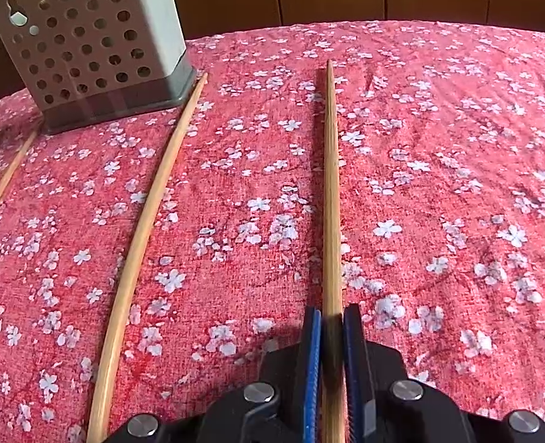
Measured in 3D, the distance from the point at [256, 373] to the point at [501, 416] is 8 centimeters.
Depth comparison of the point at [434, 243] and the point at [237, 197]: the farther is the point at [237, 197].
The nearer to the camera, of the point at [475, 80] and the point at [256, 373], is the point at [256, 373].
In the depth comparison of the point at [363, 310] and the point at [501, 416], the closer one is the point at [501, 416].
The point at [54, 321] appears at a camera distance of 15 centimeters.
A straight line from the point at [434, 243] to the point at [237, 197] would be 9 centimeters long.
